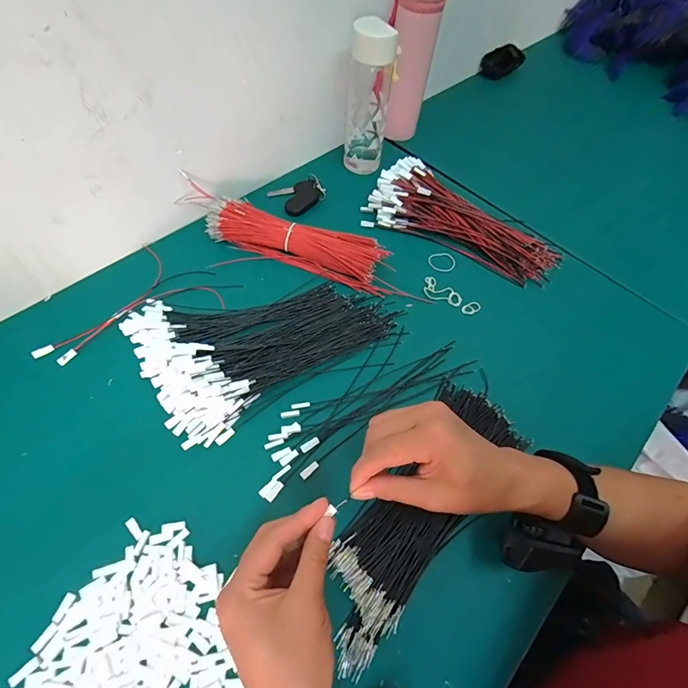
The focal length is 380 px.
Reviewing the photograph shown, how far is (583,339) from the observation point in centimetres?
59.6

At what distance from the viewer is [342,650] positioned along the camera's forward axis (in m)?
0.306

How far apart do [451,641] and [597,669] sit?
16.9 centimetres

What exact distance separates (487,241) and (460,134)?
17.25 inches

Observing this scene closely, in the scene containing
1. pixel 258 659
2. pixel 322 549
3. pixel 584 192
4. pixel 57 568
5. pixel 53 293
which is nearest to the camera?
pixel 258 659

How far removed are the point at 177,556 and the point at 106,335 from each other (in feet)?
0.821

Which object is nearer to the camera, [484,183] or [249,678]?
[249,678]

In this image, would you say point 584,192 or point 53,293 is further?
point 584,192

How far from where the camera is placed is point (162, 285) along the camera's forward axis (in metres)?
0.475

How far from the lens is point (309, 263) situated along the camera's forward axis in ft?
1.655

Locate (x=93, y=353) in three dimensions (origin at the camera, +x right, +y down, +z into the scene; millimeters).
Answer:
(-276, 11, 422)

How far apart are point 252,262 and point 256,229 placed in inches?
1.68

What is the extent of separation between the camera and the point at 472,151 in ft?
2.780

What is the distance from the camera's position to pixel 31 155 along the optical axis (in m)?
0.359

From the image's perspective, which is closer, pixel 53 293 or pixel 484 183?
pixel 53 293

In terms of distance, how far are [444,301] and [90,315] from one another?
1.410 feet

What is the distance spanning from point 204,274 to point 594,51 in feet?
3.522

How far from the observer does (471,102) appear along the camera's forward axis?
30.68 inches

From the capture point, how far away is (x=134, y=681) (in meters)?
0.285

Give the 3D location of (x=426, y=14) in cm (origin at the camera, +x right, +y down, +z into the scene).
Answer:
(11.3, -45.1, 52.4)

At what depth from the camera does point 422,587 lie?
1.200 feet

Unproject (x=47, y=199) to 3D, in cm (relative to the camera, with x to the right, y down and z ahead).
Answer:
(-30.4, -14.8, 39.2)

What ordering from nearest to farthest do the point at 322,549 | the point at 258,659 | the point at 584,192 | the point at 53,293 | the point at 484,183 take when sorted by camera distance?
the point at 258,659
the point at 322,549
the point at 53,293
the point at 484,183
the point at 584,192
